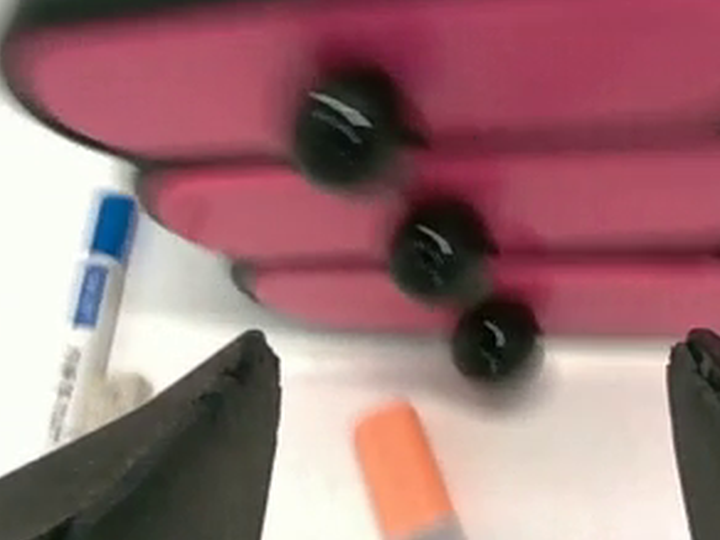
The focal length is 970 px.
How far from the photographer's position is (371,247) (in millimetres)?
291

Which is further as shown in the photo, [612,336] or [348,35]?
[612,336]

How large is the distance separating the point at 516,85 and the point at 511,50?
0.038 ft

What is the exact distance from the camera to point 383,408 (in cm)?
33.6

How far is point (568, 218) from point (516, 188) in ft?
0.061

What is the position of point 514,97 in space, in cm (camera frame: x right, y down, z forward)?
(3.4, -3.8, 21.0)

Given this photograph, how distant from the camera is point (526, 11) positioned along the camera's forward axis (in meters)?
0.184

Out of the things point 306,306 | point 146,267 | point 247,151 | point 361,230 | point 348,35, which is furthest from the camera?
point 146,267

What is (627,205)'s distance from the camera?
0.803 feet

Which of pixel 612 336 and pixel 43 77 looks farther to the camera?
pixel 612 336

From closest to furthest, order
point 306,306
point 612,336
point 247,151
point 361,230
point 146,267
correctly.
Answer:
1. point 247,151
2. point 361,230
3. point 612,336
4. point 306,306
5. point 146,267

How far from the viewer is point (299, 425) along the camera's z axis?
0.363 metres

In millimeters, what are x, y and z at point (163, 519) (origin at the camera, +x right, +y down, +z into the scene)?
(-19, 24, 99)

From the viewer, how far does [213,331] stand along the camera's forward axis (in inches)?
15.64

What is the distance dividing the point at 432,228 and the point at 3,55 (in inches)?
4.39

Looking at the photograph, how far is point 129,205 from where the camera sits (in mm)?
435

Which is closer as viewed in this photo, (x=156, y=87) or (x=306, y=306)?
(x=156, y=87)

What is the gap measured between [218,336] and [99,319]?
2.05 inches

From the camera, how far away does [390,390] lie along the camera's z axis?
35.4 cm

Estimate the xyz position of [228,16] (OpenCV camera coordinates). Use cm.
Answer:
(-2.8, -5.4, 20.8)

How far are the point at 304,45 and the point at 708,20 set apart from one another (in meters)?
0.085

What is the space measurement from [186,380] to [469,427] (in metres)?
0.220

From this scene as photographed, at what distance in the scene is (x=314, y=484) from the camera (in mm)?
350
